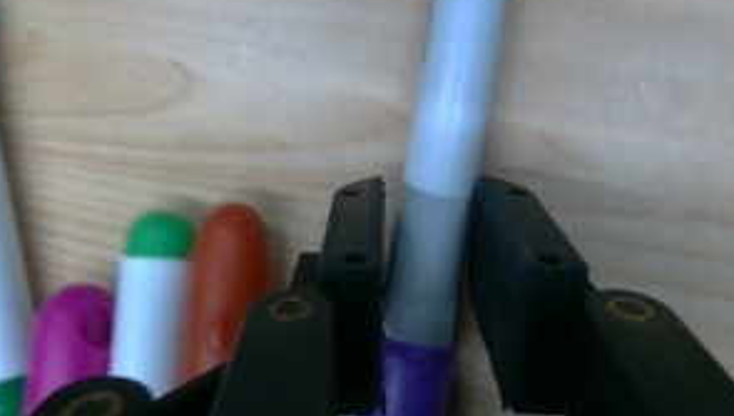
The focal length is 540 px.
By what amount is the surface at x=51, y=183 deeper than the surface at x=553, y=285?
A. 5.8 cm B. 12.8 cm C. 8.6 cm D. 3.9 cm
A. 5.8 cm
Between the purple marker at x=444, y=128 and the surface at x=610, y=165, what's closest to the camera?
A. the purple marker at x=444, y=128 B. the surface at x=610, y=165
A. the purple marker at x=444, y=128
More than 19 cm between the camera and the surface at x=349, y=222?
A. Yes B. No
B. No
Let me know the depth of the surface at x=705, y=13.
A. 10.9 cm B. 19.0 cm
A. 10.9 cm
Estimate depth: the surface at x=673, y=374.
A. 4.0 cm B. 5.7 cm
B. 5.7 cm
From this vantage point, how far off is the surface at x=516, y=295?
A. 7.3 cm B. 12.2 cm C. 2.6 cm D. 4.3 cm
A. 7.3 cm
